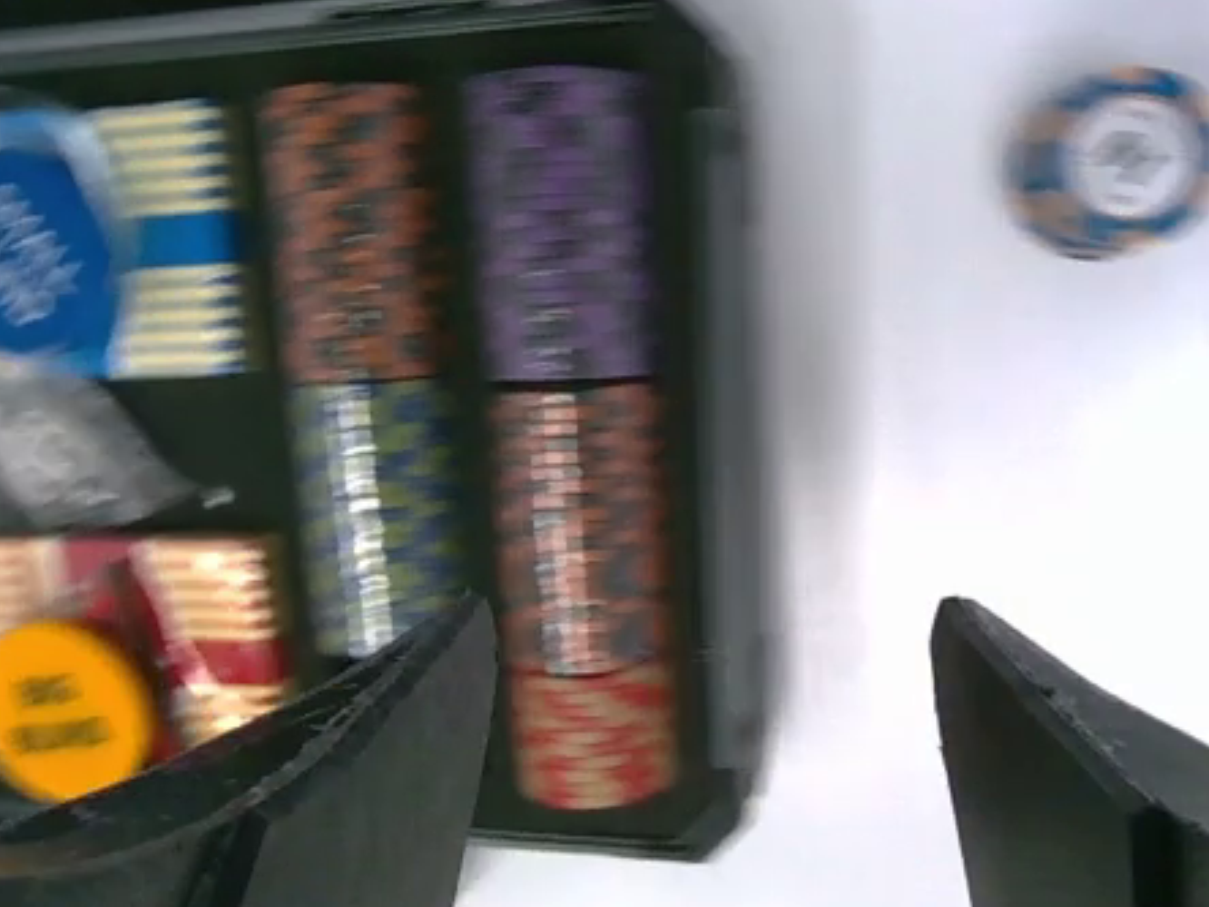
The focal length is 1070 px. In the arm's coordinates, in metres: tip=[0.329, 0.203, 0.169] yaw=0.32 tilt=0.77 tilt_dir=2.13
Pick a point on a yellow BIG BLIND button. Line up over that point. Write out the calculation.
Yellow BIG BLIND button: at (61, 704)
Spot straight below the gripper: (840, 479)
Offset right in the image ≈ -0.189 m
Offset up in the image ≈ -0.055 m
Image right, in the arm's axes = (cos(yaw), sin(yaw)) = (cos(0.32), sin(0.32)) = (0.949, 0.315)
Image up, in the arm's axes = (-sin(yaw), cos(yaw)) = (-0.315, 0.949)
Move = offset right × image right + offset up × image up = -0.189 × (0.949, 0.315) + (-0.055) × (-0.315, 0.949) = (-0.162, -0.112) m
Target = tip + move = (0.329, 0.203) + (-0.162, -0.112) = (0.167, 0.091) m
Length of the move = √((-0.162)² + (-0.112)²) = 0.197 m
Already lined up (within 0.02 m)? 0.197 ≥ 0.02, so no
